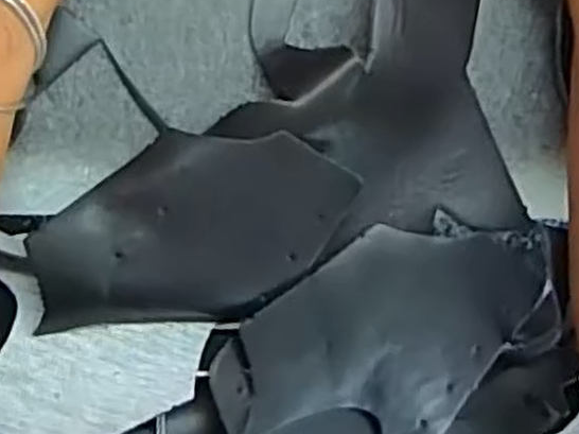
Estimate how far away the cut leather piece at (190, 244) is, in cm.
38.1
